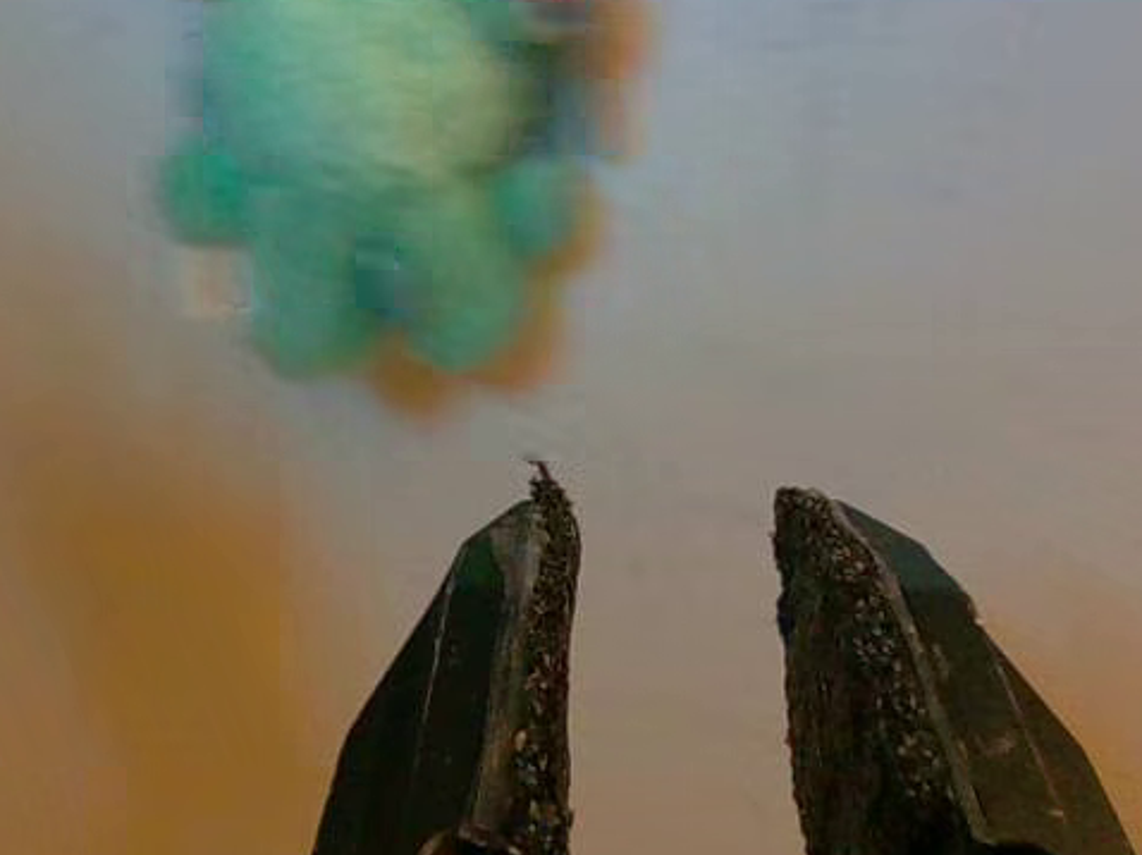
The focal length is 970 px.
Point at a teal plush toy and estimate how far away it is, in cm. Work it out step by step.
Position in the image: (371, 149)
Opposite edges: (184, 141), (547, 121)
Span in the image = √((547 − 184)² + (141 − 121)²) = 364 px
True span ≈ 7.6 cm
Distance = focal length × true span ÷ span in the image = 970 × 7.6 ÷ 364 = 20.3 cm
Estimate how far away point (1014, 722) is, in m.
0.074
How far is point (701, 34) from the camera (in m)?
0.197
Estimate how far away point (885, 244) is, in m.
0.195
